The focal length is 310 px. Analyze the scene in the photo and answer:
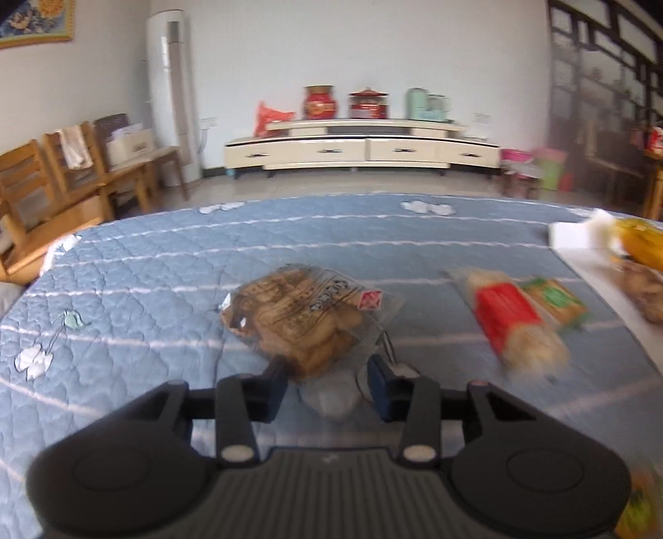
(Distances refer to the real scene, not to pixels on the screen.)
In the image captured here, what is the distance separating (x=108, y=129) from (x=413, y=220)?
2.243 m

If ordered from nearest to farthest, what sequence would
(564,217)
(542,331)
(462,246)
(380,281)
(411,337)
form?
(542,331)
(411,337)
(380,281)
(462,246)
(564,217)

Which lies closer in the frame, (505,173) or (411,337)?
(411,337)

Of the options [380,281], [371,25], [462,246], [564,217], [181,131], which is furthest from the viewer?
[181,131]

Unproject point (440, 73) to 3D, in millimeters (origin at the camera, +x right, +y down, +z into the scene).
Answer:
(895, -1749, 1938)

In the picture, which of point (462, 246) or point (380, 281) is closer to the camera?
point (380, 281)

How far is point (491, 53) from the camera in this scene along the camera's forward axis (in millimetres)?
1759

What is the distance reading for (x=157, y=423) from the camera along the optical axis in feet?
0.219

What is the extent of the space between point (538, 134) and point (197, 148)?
311.9cm

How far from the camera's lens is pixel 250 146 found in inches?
87.30

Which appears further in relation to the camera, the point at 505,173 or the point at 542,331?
the point at 505,173

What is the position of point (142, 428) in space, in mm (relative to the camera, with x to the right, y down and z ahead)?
(-46, 34, 61)

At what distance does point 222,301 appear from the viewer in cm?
22.9

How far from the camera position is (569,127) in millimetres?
2010

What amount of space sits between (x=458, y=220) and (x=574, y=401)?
0.247 meters

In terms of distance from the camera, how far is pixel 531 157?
2.105 metres

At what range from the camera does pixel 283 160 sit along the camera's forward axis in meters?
2.254

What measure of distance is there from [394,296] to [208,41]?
288.7 cm

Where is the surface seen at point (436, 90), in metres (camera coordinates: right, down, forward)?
(0.873, -1.619, 2.028)

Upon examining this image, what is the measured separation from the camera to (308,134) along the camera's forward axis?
2.173 meters

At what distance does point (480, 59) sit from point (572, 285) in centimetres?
269.0

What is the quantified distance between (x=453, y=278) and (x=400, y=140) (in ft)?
7.279

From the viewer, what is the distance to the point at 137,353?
0.602ft
